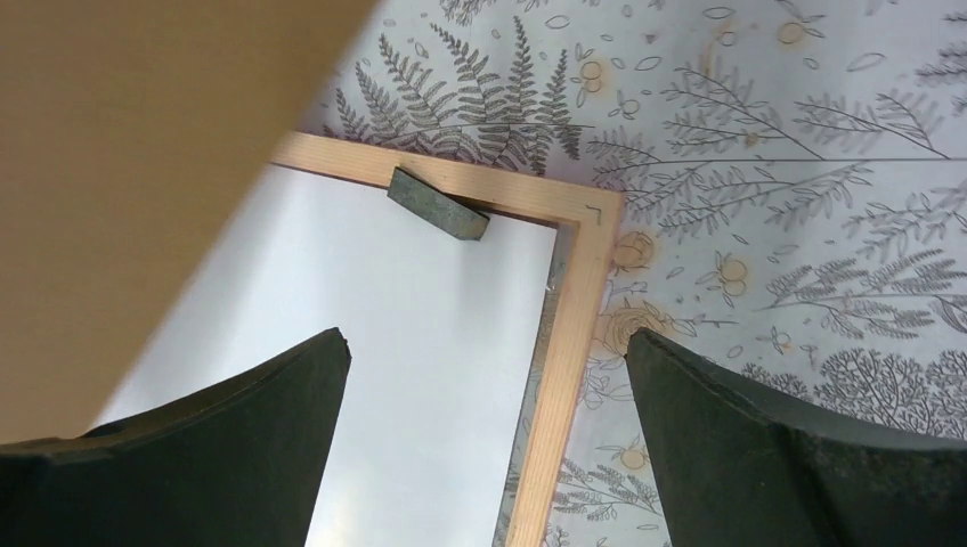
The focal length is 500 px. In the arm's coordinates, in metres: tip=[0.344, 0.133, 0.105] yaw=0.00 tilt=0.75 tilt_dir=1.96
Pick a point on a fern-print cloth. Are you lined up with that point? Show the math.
Fern-print cloth: pixel (760, 113)
Where the gripper would land, going straight down: (555, 280)
Error right in the image ≈ 0.084 m
Error up in the image ≈ 0.075 m
Image right, in the arm's axes = (cos(yaw), sin(yaw)) = (cos(0.00), sin(0.00)) = (1.000, 0.000)
Image up, in the arm's axes = (-sin(yaw), cos(yaw)) = (0.000, 1.000)
Move = error right × image right + error up × image up = 0.084 × (1.000, 0.000) + 0.075 × (0.000, 1.000) = (0.084, 0.075) m
Goal = tip + move = (0.344, 0.133) + (0.084, 0.075) = (0.428, 0.208) m
Length of the move = √(0.084² + 0.075²) = 0.113 m
Lined up (within 0.02 m)? 0.113 ≥ 0.02, so no
